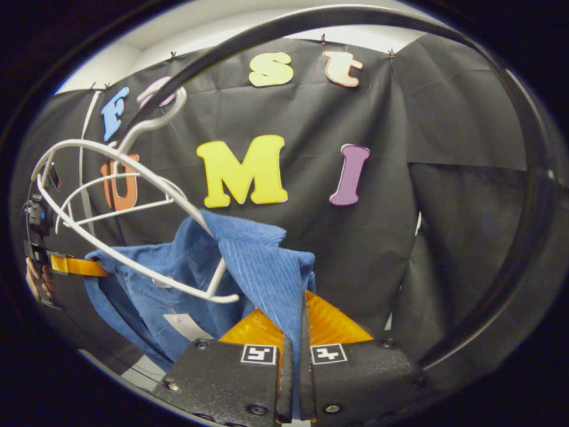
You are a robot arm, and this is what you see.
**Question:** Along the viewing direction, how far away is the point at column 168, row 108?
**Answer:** Measured from the camera, the point at column 168, row 108 is 24 inches away.

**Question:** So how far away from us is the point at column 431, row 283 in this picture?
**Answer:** The z-distance from the camera to the point at column 431, row 283 is 23 inches.

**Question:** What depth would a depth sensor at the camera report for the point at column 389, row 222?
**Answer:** In this image, the depth of the point at column 389, row 222 is roughly 29 inches.

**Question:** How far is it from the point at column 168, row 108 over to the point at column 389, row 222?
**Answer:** As the crow flies, the point at column 168, row 108 to the point at column 389, row 222 is 45 inches.

